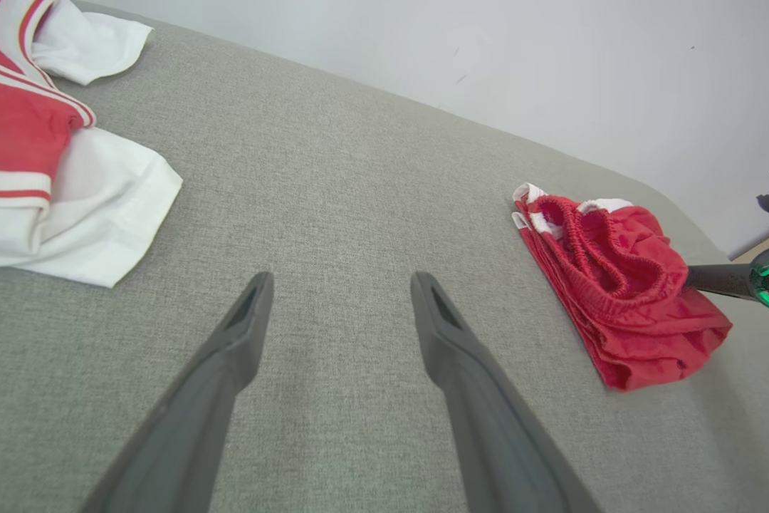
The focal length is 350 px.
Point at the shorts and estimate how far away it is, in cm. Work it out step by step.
Pixel: (610, 285)
Opposite edges: (583, 203), (682, 379)
Apparent span = √((682 - 583)² + (379 - 203)²) = 202 px
Physical span ≈ 13.1 cm
Distance from the camera = focal length × physical span / apparent span = 350 × 13.1 / 202 = 22.7 cm
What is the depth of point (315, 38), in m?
0.499
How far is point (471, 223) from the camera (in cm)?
25.4
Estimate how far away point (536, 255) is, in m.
0.255
